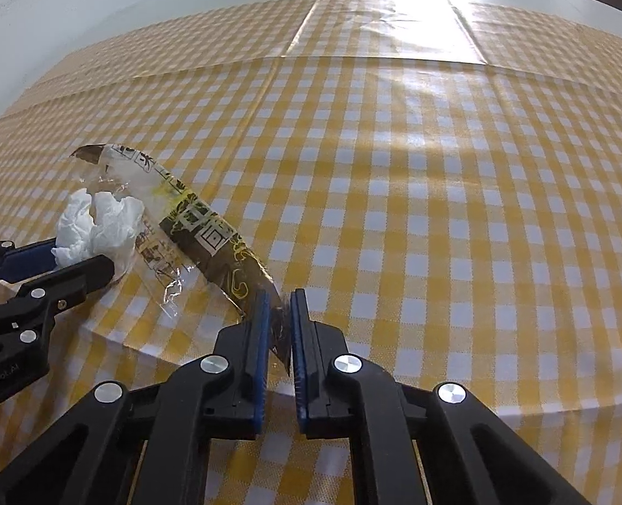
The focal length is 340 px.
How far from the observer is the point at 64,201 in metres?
0.209

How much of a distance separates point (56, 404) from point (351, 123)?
24.0 centimetres

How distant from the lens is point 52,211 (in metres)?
0.204

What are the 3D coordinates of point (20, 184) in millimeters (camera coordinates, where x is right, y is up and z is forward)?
(-286, 60, 239)

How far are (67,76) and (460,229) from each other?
2.022 feet

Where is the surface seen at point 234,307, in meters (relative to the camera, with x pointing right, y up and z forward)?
(-0.033, -0.025, 0.145)

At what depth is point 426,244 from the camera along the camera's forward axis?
0.153 metres

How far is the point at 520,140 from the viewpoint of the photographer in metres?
0.184

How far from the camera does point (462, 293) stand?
137 mm

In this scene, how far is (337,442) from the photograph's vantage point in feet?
0.364

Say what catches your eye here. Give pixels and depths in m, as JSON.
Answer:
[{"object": "tissue", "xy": [98, 222], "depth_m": 0.151}, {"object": "wrapper", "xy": [197, 227], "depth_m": 0.158}]

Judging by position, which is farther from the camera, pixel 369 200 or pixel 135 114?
pixel 135 114

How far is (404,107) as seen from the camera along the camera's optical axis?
0.701 ft

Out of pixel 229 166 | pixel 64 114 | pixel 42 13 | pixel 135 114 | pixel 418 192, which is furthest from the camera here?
pixel 42 13

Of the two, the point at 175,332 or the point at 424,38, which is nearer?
the point at 175,332

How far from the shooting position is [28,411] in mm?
119

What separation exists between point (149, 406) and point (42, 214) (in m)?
0.230
